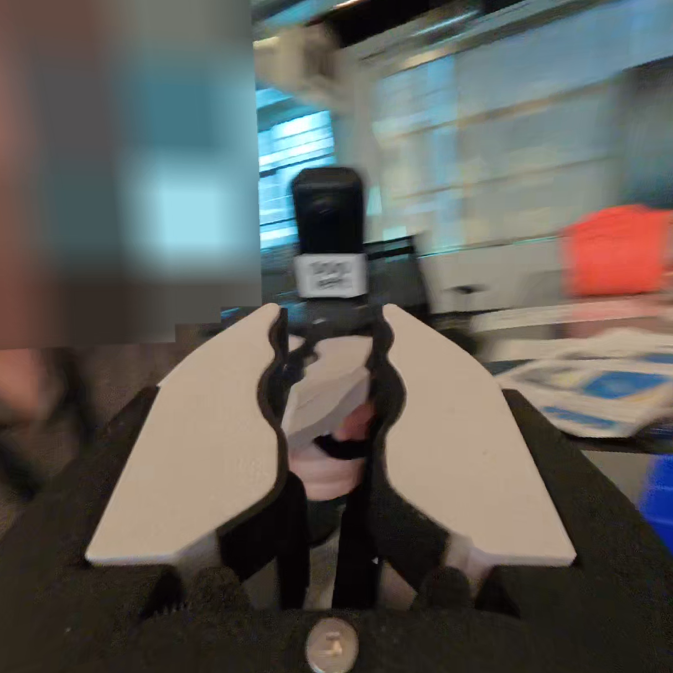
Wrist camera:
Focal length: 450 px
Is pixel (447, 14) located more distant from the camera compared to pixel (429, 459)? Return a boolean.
true

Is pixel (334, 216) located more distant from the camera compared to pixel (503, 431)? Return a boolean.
true

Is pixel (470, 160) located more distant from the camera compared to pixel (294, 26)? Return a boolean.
true

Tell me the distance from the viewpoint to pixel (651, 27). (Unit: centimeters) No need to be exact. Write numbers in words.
three hundred ninety-eight centimetres

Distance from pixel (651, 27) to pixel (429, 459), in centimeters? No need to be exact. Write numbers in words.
five hundred fifty-two centimetres

